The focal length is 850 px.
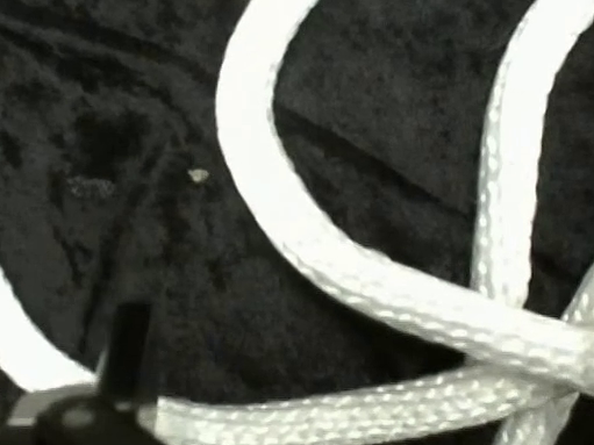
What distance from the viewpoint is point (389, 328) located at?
22.1 centimetres

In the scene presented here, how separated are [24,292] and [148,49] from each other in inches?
2.85

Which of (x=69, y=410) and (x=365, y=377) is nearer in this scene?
(x=69, y=410)

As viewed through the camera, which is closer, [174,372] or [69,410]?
[69,410]

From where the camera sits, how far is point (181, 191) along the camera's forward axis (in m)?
0.22

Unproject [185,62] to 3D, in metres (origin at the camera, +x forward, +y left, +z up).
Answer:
(0.219, 0.029, 0.042)

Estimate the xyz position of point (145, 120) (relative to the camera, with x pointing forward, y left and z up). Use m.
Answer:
(0.220, 0.040, 0.027)

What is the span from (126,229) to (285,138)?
4.8cm

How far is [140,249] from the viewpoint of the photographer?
0.22m

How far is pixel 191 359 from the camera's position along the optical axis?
223 mm

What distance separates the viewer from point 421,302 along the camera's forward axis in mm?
203

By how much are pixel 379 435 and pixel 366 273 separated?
0.04 metres

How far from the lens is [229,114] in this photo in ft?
0.68

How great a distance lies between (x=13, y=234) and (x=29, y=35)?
0.05m

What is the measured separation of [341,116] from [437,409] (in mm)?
77

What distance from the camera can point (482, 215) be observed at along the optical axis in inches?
8.38

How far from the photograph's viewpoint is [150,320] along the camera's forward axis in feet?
0.48

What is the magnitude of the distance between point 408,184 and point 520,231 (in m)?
0.03

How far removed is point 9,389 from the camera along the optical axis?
0.23m

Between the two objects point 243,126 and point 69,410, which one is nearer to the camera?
point 69,410

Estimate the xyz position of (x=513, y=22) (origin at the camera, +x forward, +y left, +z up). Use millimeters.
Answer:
(217, -53, 50)
